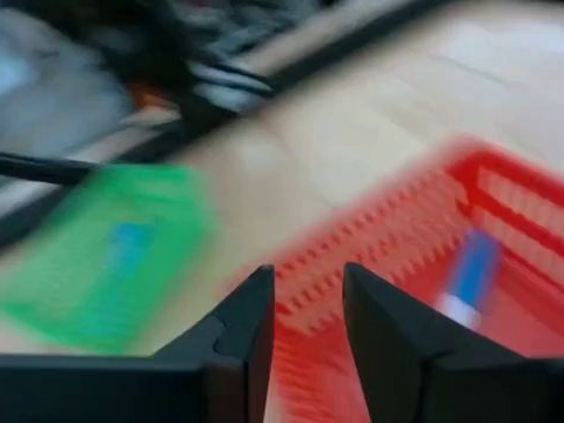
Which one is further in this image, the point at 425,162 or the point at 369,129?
the point at 369,129

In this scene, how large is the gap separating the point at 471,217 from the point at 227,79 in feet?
1.05

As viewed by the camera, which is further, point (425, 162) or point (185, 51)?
point (185, 51)

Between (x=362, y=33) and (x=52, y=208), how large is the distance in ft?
1.43

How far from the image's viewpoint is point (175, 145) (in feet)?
1.47

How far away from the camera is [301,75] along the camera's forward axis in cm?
45.5

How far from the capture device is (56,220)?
0.42 metres

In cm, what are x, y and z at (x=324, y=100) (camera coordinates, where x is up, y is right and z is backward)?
(12.3, 4.7, -42.3)

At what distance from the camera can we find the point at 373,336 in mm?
80

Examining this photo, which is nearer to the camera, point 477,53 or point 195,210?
point 195,210

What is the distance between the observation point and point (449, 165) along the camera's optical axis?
0.666 feet

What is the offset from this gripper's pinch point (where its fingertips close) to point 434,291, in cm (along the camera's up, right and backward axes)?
(-2.5, 7.6, -10.1)

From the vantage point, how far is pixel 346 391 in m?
0.19

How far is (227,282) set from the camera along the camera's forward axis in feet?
0.91

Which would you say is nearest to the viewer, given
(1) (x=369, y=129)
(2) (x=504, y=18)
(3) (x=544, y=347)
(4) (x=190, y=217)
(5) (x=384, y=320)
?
(5) (x=384, y=320)

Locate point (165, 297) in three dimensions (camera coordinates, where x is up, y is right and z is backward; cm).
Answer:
(-6.3, -8.5, -27.5)

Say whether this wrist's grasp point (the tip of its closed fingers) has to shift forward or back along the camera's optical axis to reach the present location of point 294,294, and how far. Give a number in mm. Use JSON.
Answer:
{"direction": "forward", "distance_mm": 89}

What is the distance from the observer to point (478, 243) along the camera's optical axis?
0.702ft

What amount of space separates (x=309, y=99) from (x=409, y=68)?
0.11 m

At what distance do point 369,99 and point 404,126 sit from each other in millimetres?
69

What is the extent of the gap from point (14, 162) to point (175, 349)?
0.43 m

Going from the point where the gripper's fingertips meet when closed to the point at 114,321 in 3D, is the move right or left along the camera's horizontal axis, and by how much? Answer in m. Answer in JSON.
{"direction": "left", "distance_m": 0.116}

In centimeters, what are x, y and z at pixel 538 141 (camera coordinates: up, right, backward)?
(4.8, 17.8, -26.9)

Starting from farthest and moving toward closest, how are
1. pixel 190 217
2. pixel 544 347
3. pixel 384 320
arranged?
pixel 190 217
pixel 544 347
pixel 384 320

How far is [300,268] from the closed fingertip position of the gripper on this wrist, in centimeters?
8.8

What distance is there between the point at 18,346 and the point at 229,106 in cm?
31.5

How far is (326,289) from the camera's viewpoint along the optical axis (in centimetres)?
20.7
